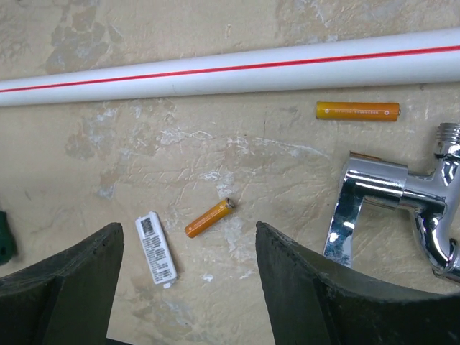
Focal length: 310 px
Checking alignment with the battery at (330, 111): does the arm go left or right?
Right.
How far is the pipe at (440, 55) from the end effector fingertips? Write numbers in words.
Fourteen centimetres.
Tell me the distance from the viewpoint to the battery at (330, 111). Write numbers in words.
Eighteen centimetres.
